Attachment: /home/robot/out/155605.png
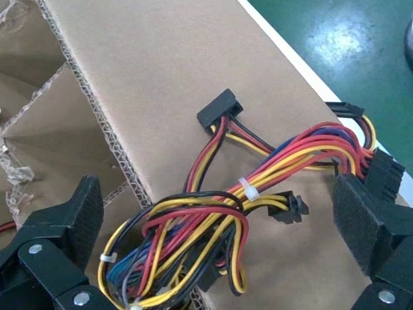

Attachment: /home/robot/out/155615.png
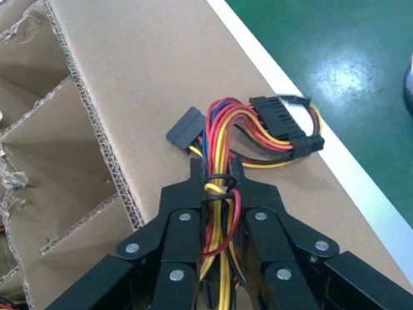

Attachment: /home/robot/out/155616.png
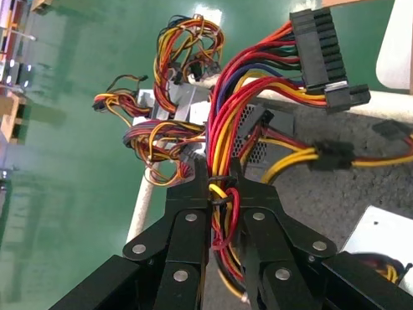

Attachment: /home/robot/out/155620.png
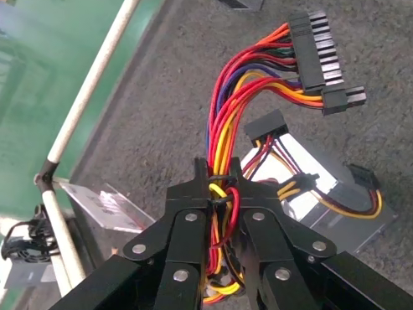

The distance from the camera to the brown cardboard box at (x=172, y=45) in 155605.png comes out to 22.8 cm.
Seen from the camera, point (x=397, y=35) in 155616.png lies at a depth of 70.0 cm.
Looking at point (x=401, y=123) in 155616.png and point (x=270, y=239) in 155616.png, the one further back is point (x=401, y=123) in 155616.png.
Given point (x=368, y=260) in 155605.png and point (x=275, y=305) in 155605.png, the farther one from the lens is point (x=275, y=305) in 155605.png.
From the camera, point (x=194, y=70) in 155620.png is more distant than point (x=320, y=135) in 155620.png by 21.1 cm.
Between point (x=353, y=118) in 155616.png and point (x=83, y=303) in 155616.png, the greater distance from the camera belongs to point (x=353, y=118) in 155616.png.
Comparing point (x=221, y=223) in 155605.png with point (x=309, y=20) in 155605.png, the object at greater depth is point (x=309, y=20) in 155605.png.
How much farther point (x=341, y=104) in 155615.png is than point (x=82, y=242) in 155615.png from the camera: 85.9 cm.
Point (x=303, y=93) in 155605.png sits 21.5 cm from the camera.
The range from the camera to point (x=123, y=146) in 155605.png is 19.7 cm.
